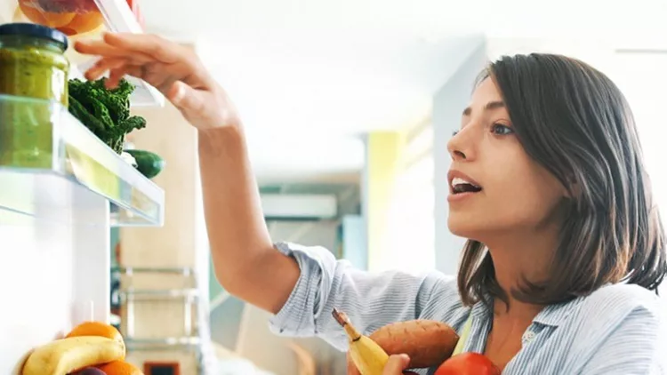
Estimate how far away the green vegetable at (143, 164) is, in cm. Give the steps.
Endpoints: (125, 149), (156, 176)
True size ≈ 4.7 cm
Size in pixels = sqrt((156 - 125)^2 + (176 - 149)^2) = 41 px
Focal length ≈ 780 px
Distance from the camera = focal length * true size / size in pixels = 780 * 4.7 / 41 = 89.4 cm
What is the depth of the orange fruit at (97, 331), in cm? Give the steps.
Endpoints: (66, 334), (123, 338)
True size ≈ 6.9 cm
Size in pixels = sqrt((123 - 66)^2 + (338 - 334)^2) = 57 px
Distance from the camera = focal length * true size / size in pixels = 780 * 6.9 / 57 = 94.4 cm
